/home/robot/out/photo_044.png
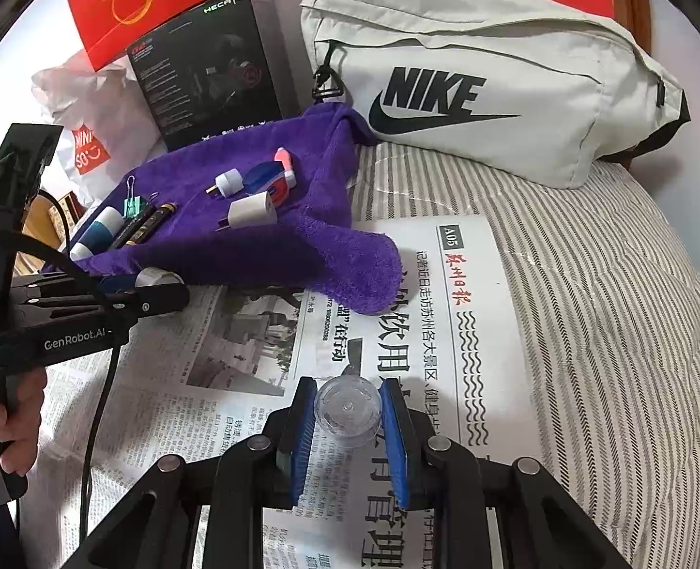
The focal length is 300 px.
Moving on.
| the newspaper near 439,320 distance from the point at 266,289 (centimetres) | 10.4 |
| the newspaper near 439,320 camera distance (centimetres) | 14.3 |
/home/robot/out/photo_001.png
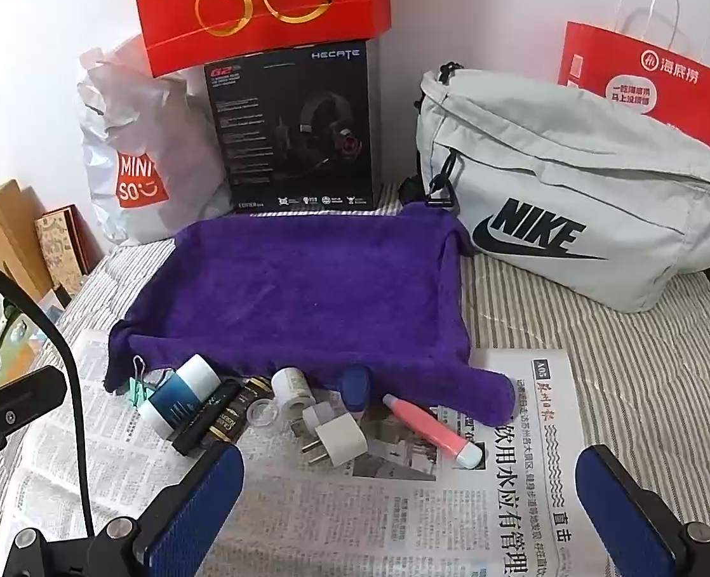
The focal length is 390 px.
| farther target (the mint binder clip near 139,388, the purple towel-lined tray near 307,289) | purple towel-lined tray |
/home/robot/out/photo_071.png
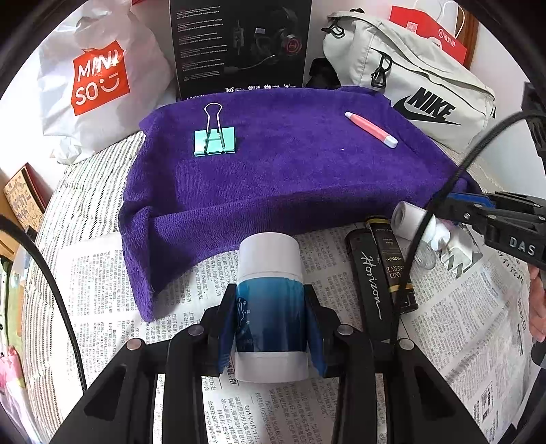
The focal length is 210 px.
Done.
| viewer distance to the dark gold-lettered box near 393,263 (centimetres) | 12.7 |
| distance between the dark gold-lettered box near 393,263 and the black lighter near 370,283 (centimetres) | 2.7 |
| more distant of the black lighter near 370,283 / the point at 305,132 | point at 305,132 |
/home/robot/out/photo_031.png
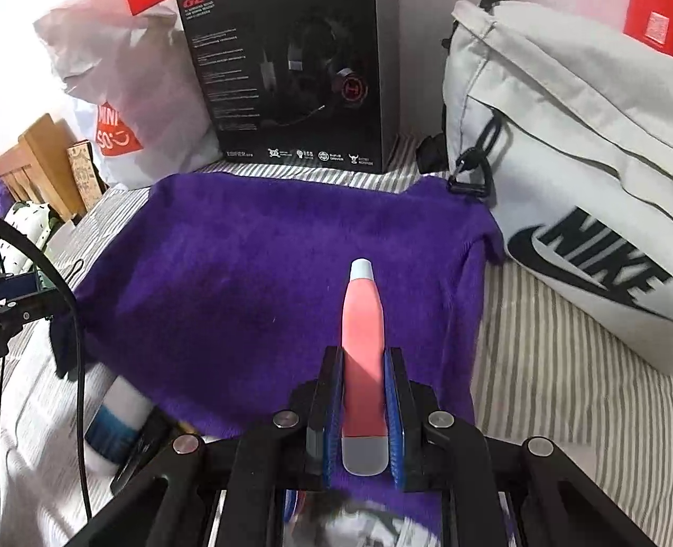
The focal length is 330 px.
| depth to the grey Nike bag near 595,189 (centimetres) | 14.5 |
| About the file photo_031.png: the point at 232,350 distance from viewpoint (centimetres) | 22.3 |
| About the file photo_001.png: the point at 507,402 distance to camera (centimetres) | 26.2 |
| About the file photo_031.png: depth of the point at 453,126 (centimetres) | 21.3 |
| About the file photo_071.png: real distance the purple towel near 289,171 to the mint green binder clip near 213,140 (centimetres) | 8.3 |
